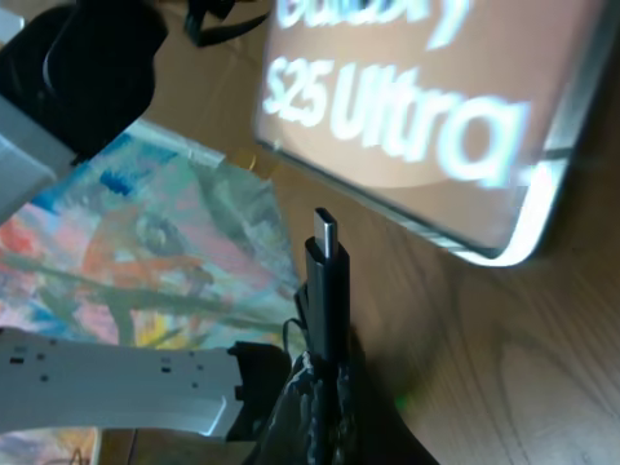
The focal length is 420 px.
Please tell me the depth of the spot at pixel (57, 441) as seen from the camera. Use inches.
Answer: approx. 50.2 in
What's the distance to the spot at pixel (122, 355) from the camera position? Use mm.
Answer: approx. 345 mm
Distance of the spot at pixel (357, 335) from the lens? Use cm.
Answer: approx. 52.4 cm
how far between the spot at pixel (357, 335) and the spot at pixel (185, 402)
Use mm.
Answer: approx. 240 mm
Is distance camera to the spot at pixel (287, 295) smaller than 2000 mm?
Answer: yes
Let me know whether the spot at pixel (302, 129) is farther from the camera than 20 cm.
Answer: no
